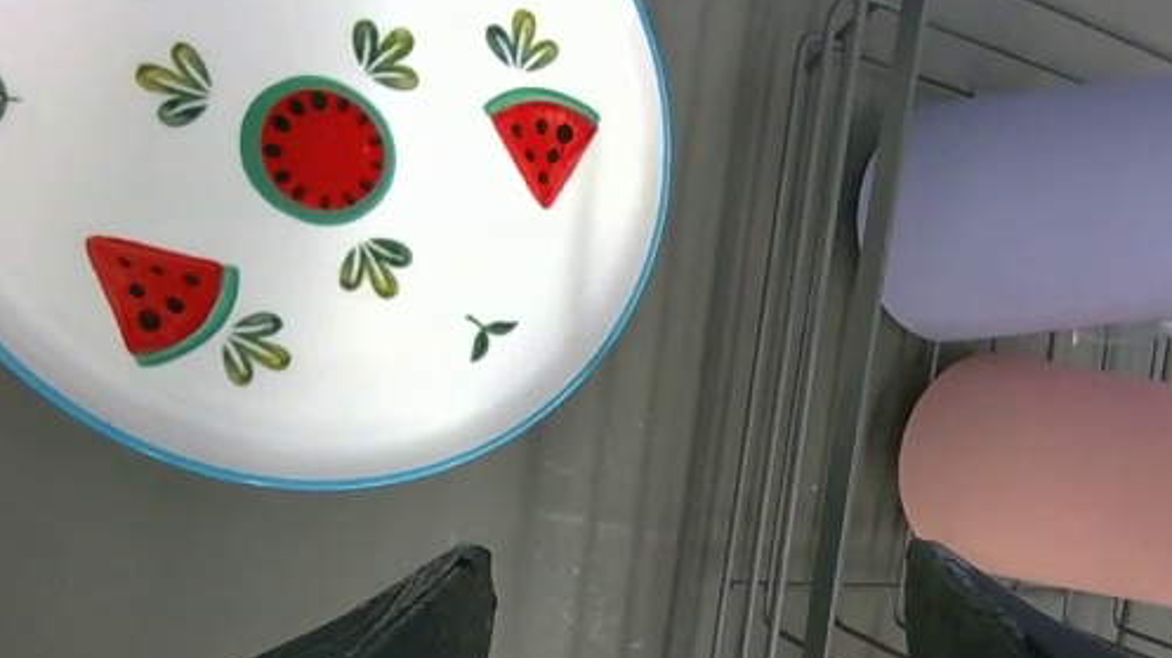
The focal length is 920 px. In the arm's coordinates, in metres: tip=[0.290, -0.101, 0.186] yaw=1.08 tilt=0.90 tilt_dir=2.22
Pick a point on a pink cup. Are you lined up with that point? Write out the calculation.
Pink cup: pixel (1097, 482)
Spot straight below the gripper: (462, 470)
Gap right in the image ≈ 0.174 m
Gap up in the image ≈ -0.003 m
Image right, in the arm's axes = (cos(yaw), sin(yaw)) = (cos(1.08), sin(1.08)) = (0.471, 0.882)
Image up, in the arm's axes = (-sin(yaw), cos(yaw)) = (-0.882, 0.471)
Move = gap right · image right + gap up · image up = 0.174 · (0.471, 0.882) + (-0.003) · (-0.882, 0.471) = (0.085, 0.152) m
New position = tip + move = (0.290, -0.101) + (0.085, 0.152) = (0.375, 0.051) m
Distance to move = √(0.085² + 0.152²) = 0.174 m
Lined up (within 0.02 m)? 0.174 ≥ 0.02, so no
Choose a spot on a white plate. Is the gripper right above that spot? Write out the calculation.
White plate: pixel (343, 291)
Spot straight below the gripper: (462, 470)
Gap right in the image ≈ -0.036 m
Gap up in the image ≈ 0.055 m
Image right, in the arm's axes = (cos(yaw), sin(yaw)) = (cos(1.08), sin(1.08)) = (0.471, 0.882)
Image up, in the arm's axes = (-sin(yaw), cos(yaw)) = (-0.882, 0.471)
Move = gap right · image right + gap up · image up = -0.036 · (0.471, 0.882) + 0.055 · (-0.882, 0.471) = (-0.065, -0.006) m
New position = tip + move = (0.290, -0.101) + (-0.065, -0.006) = (0.225, -0.107) m
Distance to move = √((-0.065)² + (-0.006)²) = 0.065 m
Lined up (within 0.02 m)? 0.065 ≥ 0.02, so no
